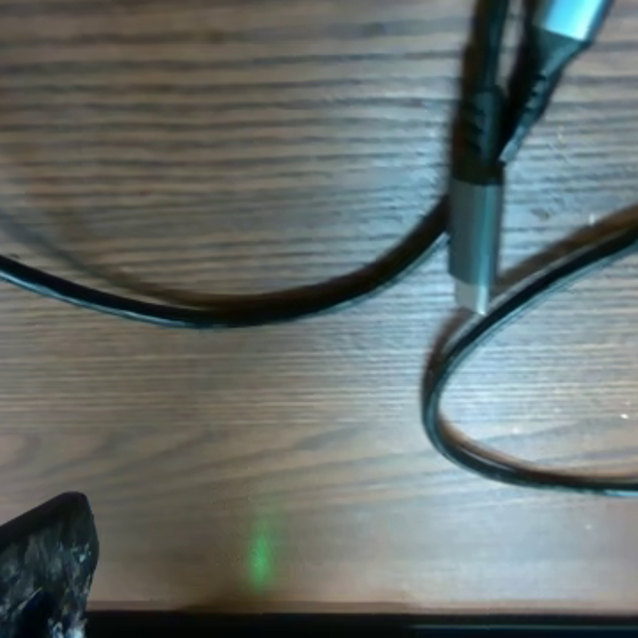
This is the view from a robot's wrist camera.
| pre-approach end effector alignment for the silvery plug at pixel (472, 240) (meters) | right by 0.02, up by 0.04 |
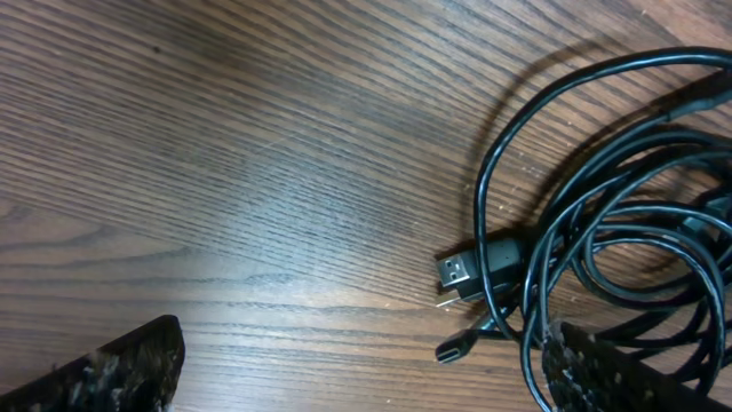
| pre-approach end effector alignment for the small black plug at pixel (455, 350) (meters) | right by 0.05, down by 0.08 |
